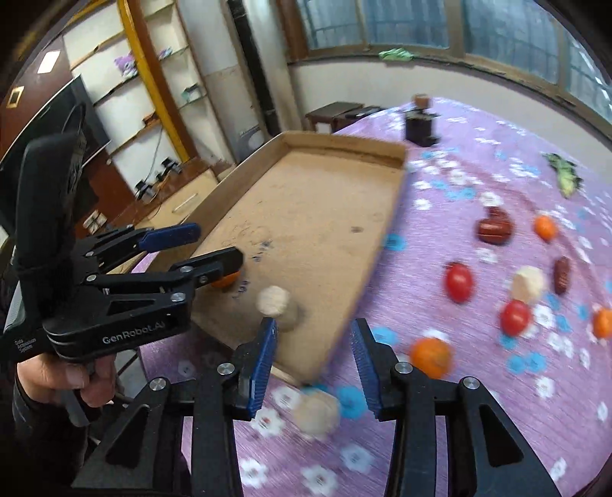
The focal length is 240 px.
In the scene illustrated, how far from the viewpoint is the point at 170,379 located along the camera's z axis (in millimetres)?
170

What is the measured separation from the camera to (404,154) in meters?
0.277

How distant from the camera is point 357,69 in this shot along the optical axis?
46.24 inches

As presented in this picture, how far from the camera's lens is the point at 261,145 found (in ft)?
6.855

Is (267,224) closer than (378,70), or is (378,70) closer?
(267,224)

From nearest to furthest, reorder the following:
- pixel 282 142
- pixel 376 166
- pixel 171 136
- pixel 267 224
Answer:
1. pixel 267 224
2. pixel 376 166
3. pixel 282 142
4. pixel 171 136

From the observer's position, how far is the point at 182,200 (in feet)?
4.866

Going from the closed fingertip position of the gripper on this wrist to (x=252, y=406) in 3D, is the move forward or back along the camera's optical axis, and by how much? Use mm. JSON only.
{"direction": "back", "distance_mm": 64}

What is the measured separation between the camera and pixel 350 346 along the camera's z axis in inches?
6.79

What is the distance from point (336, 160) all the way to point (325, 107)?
57.23 inches

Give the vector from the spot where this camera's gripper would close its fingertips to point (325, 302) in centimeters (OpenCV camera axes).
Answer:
(1.0, -0.3, 6.8)

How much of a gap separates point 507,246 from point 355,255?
6.91 inches

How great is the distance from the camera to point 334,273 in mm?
213

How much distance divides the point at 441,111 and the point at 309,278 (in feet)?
1.910

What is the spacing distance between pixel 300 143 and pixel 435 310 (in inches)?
12.22

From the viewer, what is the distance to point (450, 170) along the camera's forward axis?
0.271m

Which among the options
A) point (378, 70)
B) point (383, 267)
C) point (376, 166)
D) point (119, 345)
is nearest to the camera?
point (119, 345)

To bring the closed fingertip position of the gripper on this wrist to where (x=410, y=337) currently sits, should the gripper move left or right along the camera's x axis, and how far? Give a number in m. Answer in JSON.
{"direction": "right", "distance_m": 0.075}

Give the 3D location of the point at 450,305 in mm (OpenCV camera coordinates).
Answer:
(118, 36, 174)

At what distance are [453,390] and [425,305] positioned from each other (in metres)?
0.124

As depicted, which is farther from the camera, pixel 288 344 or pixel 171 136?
pixel 171 136

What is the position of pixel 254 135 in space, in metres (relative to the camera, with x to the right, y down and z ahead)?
(-0.539, -1.211, 1.945)

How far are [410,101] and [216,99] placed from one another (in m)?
1.497

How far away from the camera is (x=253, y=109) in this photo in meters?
1.753

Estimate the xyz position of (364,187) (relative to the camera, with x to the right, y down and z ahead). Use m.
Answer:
(0.066, -0.095, 0.280)

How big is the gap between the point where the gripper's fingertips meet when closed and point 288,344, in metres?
0.062

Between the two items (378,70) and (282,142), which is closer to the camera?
(282,142)
